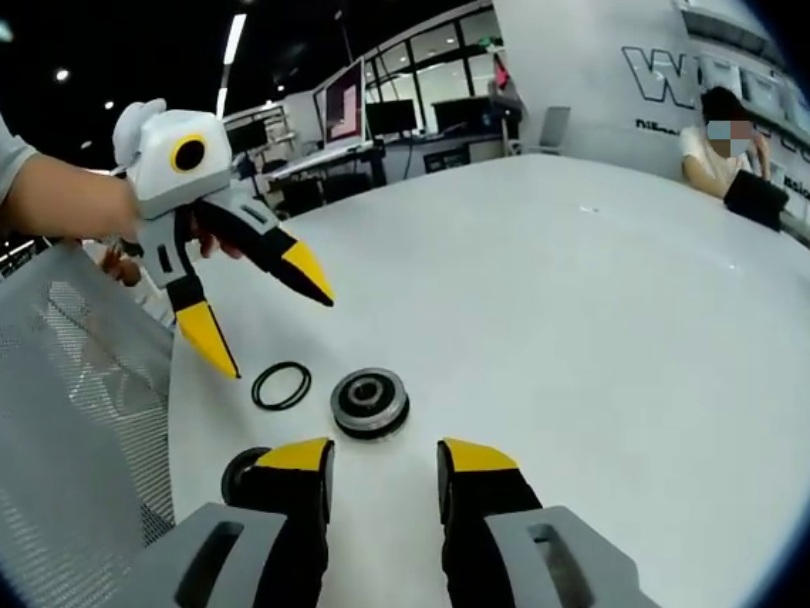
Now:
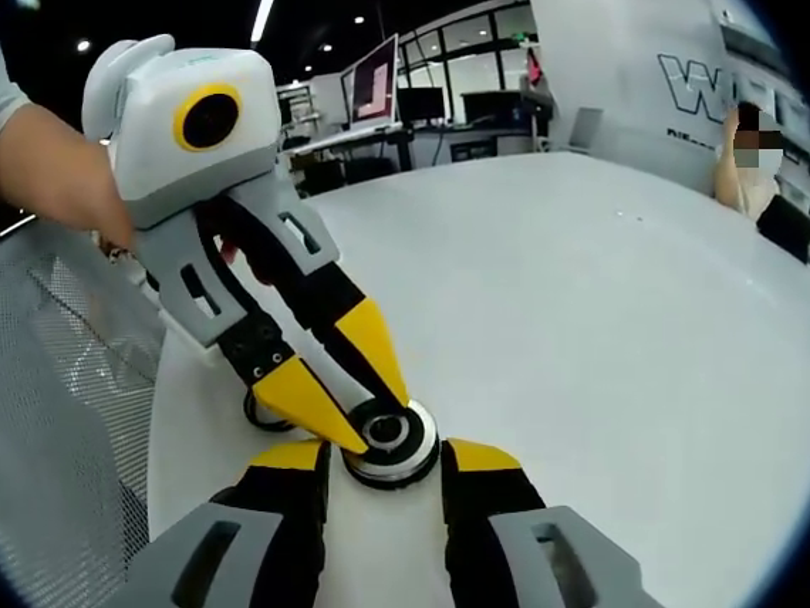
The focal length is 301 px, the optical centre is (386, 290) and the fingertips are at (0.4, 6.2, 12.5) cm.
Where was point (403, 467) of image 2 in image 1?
[380, 417]
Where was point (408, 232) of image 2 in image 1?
[383, 242]
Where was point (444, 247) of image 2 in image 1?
[415, 253]
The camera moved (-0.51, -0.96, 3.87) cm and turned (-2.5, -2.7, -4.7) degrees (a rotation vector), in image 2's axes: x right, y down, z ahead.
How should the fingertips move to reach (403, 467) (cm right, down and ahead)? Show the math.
Match in image 1: (380, 417)
Lens distortion: too large to triangulate
Depth by eye ≈ 10.1 cm
Right of the camera ≈ 0.6 cm
Down from the camera ≈ 6.8 cm
Offset = (right, down, depth) − fingertips = (0.6, 6.8, 10.1) − (0.4, 6.2, 12.5) = (0.2, 0.6, -2.4) cm
Between the fingers? yes
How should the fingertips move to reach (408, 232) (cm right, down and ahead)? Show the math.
Match in image 1: (383, 242)
Lens distortion: small
With the camera's turn undone = (383, 242) rotated by (2.5, 2.7, 4.7) degrees = (402, 229)
Shift in x = 402 − 408 = -6 px, too small to triangulate
Depth by eye ≈ 32.9 cm
Right of the camera ≈ 2.4 cm
Down from the camera ≈ -6.5 cm
Offset = (right, down, depth) − fingertips = (2.4, -6.5, 32.9) − (0.4, 6.2, 12.5) = (2.0, -12.7, 20.4) cm
Between the fingers? no
